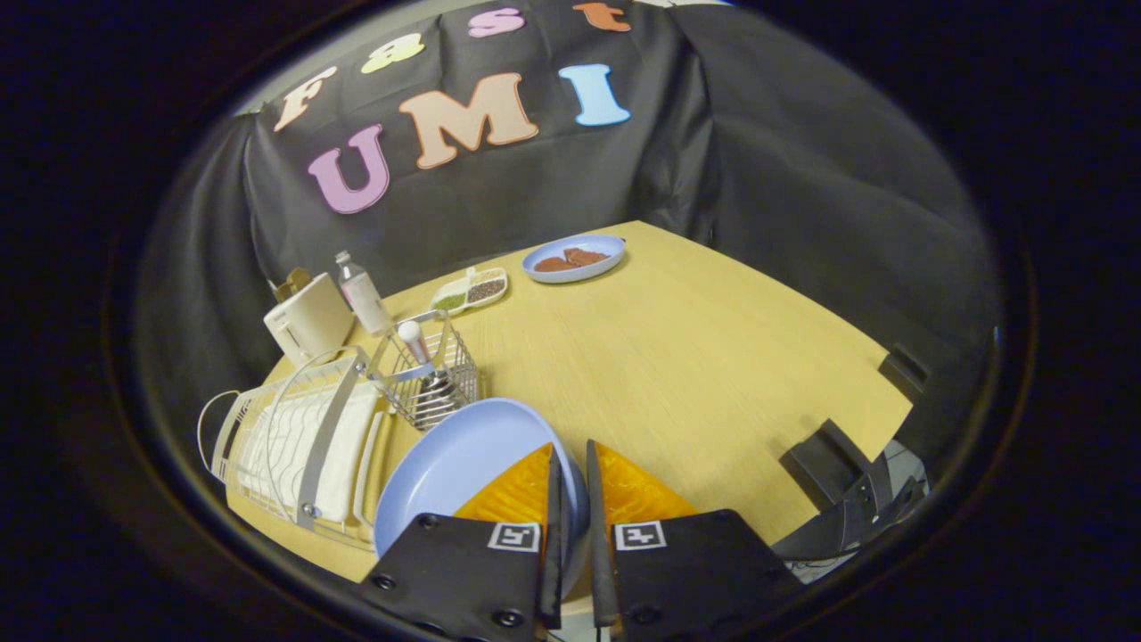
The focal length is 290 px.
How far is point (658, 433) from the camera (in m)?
0.224
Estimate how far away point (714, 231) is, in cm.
93.4
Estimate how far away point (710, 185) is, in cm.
81.5
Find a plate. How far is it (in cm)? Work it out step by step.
Pixel: (603, 243)
Edge pixels: (525, 271), (624, 246)
Size in pixels = sqrt((624 - 525)^2 + (271 - 246)^2) = 102 px
Actual size: about 20.3 cm
Depth = focal length * actual size / size in pixels = 290 * 20.3 / 102 = 57.7 cm
